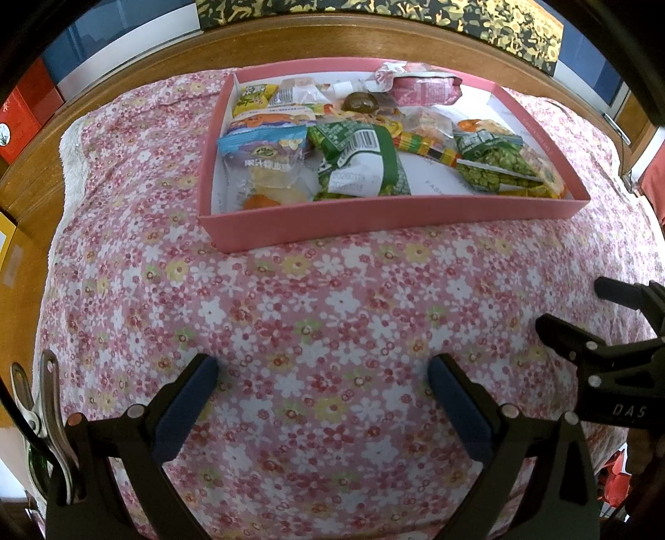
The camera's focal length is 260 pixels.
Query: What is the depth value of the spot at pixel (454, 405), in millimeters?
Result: 75 mm
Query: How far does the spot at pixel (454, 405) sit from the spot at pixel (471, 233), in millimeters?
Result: 94 mm
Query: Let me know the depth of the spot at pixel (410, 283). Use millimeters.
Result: 113 mm
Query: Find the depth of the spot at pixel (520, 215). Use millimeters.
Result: 122 mm
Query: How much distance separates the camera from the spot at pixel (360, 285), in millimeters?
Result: 112 mm
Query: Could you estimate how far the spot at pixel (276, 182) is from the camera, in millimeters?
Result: 120 mm
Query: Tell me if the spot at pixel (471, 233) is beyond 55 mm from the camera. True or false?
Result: true
